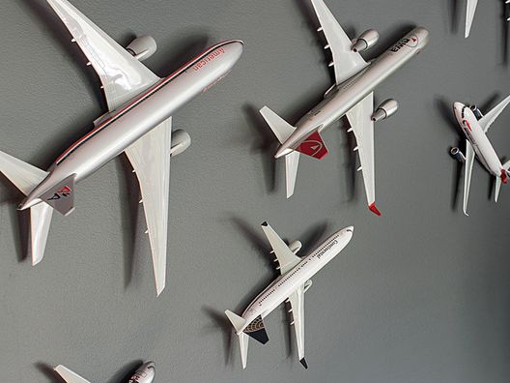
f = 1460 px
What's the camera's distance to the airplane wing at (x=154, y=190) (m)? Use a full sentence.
The airplane wing at (x=154, y=190) sits 1.827 m from the camera.

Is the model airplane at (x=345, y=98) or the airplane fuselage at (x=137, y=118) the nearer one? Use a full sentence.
Of the two, the model airplane at (x=345, y=98) and the airplane fuselage at (x=137, y=118), the one nearest the camera is the airplane fuselage.

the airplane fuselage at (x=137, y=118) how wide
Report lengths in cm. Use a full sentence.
The real width of the airplane fuselage at (x=137, y=118) is roughly 4.0 cm.

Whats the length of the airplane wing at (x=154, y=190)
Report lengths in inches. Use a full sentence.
At its longest, the airplane wing at (x=154, y=190) measures roughly 8.0 in.

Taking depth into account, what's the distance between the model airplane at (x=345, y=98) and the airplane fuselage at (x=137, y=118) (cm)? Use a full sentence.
The Euclidean distance from the model airplane at (x=345, y=98) to the airplane fuselage at (x=137, y=118) measures 37.5 cm.

